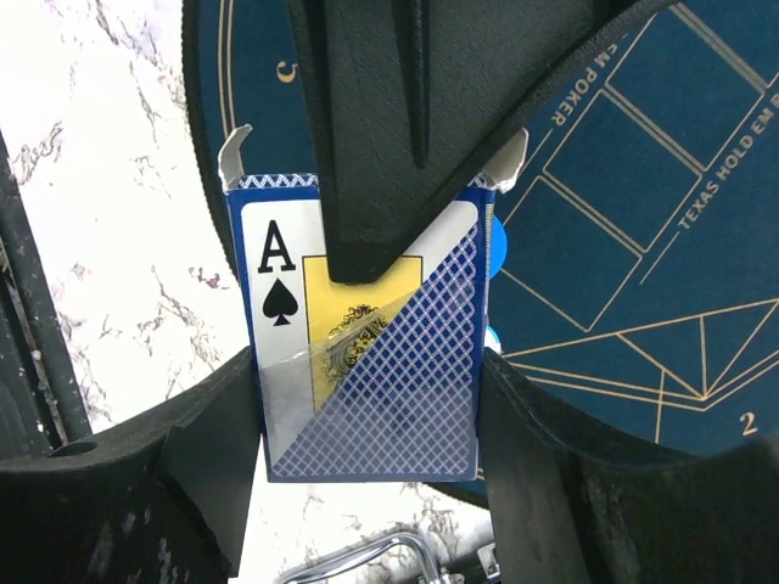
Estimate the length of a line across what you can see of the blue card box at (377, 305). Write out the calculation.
Physical span ≈ 6.3 cm
Endpoints: (245, 305), (486, 305)
Span in pixels = 486 − 245 = 241 px
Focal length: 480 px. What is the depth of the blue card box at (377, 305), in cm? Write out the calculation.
Depth = focal length × physical span ÷ span in pixels = 480 × 6.3 ÷ 241 = 12.5 cm
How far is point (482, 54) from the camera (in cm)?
9.6
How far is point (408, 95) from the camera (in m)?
0.101
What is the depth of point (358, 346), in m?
0.130
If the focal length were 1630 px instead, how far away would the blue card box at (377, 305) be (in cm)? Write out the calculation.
Depth = focal length × physical span ÷ span in pixels = 1630 × 6.3 ÷ 241 = 42.6 cm
